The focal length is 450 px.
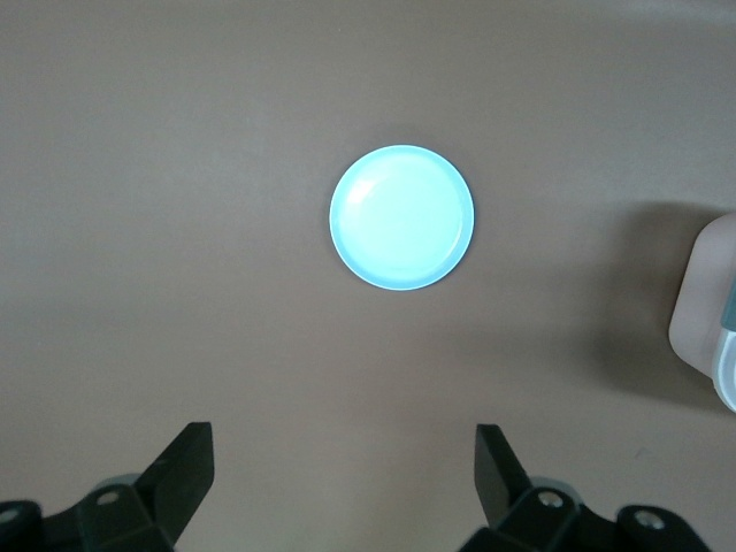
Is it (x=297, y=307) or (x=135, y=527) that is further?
(x=297, y=307)

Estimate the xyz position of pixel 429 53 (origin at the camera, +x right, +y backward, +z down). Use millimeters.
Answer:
(73, -559, -287)

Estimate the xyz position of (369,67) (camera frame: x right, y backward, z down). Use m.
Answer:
(-0.003, -0.568, -0.273)

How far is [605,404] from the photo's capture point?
23.77 inches

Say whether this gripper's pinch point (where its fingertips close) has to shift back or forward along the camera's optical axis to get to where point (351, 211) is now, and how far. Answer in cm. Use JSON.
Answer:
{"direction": "forward", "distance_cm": 42.3}

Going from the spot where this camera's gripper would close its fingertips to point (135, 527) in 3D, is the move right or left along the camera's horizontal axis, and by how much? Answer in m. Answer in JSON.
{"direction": "left", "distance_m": 0.038}

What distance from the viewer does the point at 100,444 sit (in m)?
0.677

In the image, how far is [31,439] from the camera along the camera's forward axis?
68.6 centimetres

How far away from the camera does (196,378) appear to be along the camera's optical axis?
2.127 ft

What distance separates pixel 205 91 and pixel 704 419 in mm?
801

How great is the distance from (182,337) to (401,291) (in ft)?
1.061

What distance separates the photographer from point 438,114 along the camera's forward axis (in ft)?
1.866

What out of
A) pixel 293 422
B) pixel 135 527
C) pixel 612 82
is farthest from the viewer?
pixel 293 422

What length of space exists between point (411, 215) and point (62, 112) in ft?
1.643

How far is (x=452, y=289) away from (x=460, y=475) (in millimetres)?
271

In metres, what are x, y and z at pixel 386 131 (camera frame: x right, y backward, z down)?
(0.020, -0.577, -0.194)

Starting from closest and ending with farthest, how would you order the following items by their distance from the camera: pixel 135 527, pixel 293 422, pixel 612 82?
pixel 135 527
pixel 612 82
pixel 293 422

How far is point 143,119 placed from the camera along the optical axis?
1.973ft

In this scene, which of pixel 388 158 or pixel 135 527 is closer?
pixel 135 527

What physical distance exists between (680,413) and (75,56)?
94.9 cm

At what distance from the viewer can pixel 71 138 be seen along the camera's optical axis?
614 mm

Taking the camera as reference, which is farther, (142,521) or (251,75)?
(251,75)

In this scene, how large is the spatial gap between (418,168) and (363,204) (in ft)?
0.273

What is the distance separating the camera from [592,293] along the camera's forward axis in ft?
1.918

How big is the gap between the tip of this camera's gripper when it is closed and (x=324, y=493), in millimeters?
558

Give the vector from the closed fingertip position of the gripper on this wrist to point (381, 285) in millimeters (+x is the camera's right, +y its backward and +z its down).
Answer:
(23, -428, -56)

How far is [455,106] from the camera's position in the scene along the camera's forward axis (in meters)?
0.566
